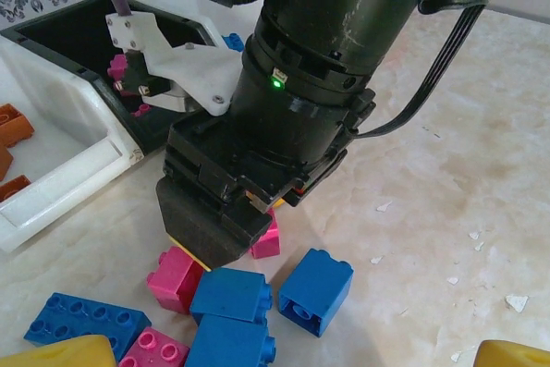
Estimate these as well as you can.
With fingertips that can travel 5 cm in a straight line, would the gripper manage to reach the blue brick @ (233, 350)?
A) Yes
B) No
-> B)
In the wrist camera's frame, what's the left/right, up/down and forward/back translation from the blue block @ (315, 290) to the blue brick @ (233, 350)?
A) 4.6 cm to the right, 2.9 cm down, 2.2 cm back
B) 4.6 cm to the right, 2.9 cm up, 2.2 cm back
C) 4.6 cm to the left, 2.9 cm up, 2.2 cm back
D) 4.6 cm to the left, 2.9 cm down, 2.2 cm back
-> D)
